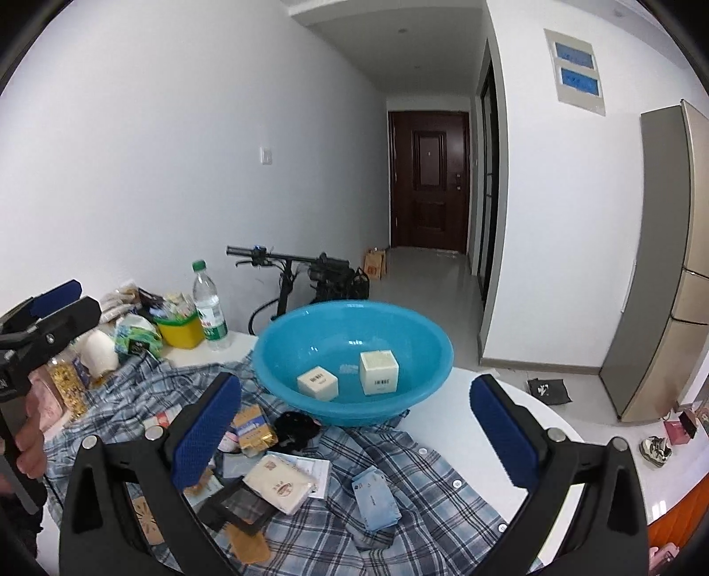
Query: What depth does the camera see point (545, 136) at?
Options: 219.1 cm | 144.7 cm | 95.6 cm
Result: 95.6 cm
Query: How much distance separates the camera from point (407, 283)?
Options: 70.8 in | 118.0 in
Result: 118.0 in
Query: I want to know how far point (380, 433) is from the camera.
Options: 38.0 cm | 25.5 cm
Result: 38.0 cm
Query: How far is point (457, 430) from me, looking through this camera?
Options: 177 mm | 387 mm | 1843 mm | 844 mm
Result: 387 mm
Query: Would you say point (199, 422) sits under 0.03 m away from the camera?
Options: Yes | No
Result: No
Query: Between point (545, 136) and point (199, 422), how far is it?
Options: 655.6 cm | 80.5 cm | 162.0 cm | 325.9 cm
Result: 162.0 cm
